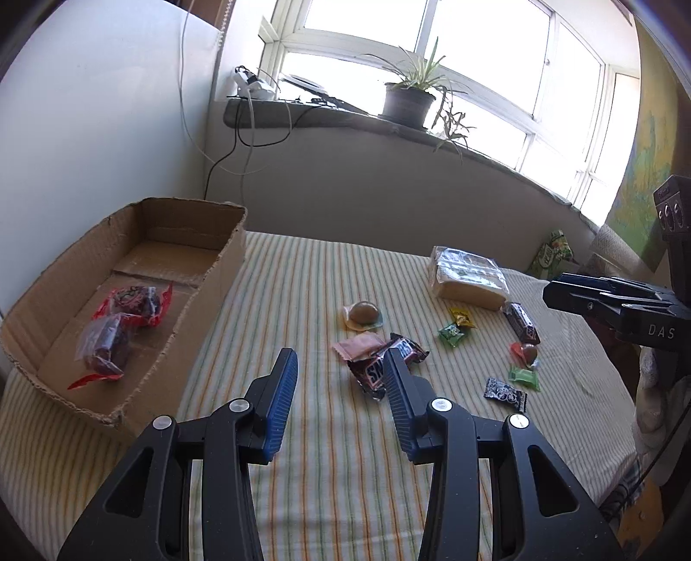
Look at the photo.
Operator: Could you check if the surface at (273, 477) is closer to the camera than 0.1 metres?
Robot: nope
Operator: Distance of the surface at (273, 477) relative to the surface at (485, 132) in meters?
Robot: 1.780
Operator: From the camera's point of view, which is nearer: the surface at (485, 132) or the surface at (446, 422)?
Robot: surface at (446, 422)
